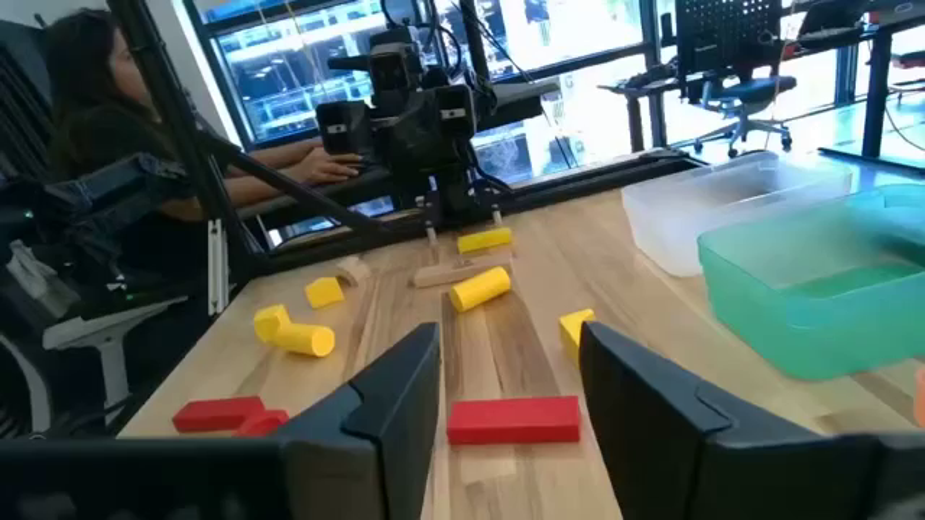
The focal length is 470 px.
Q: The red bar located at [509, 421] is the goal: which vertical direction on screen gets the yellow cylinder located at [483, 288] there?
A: down
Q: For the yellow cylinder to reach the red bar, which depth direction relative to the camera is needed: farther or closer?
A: closer
